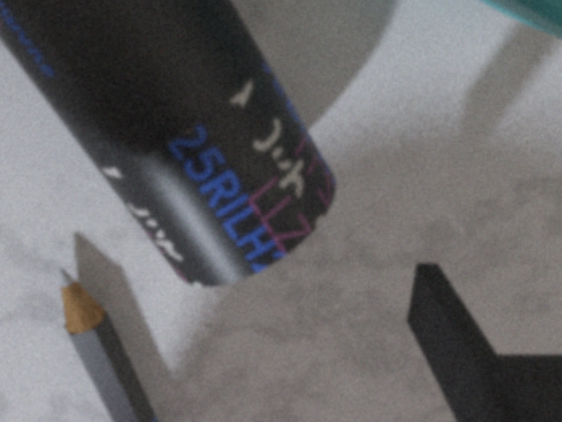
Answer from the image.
Prompt: Say whether the spot at (306,31) is located less than 7 cm from the camera that shot this. Yes or no?
Response: no

Prompt: how about the battery at (152,70), is it farther than 4 cm from the camera
Yes or no?
Response: yes

Prompt: Estimate the camera's range to the spot at (554,264). I need it in centimeters.
Response: 14.9 cm

Prompt: How far away does the pencil at (104,358) sit from the point where this was shot (centimeters)?
Response: 13.4 cm

Prompt: Could you check which is nearer to the camera, the spot at (306,416) or the spot at (65,288)?
Response: the spot at (65,288)

Prompt: what depth is the spot at (165,384) at
I need it in centimeters.
Response: 15.2 cm

Prompt: How much distance separates the camera from the spot at (373,235) (centimeters)?
Response: 14.0 cm

